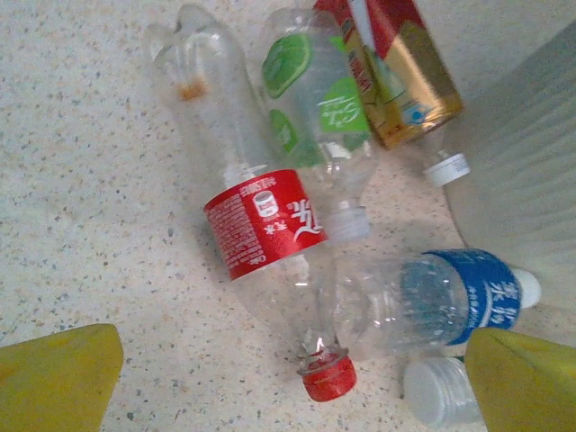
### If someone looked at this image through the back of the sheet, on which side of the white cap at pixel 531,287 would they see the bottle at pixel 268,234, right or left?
Right

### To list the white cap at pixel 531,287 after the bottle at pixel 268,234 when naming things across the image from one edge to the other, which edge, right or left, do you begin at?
Left

